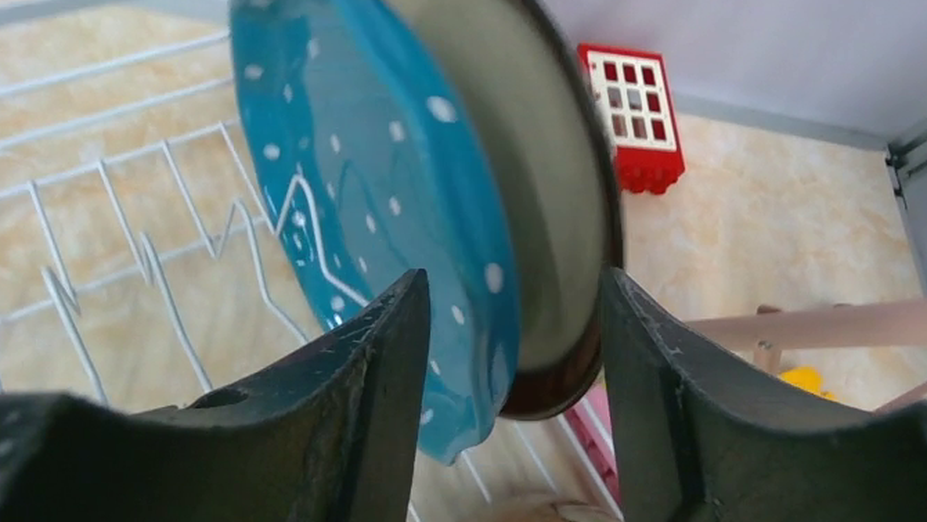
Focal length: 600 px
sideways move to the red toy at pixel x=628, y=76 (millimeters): right 71
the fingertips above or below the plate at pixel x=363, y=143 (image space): below
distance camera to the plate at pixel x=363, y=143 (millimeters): 211
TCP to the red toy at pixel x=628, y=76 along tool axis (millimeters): 251
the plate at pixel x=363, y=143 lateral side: left
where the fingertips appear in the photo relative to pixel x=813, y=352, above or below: above
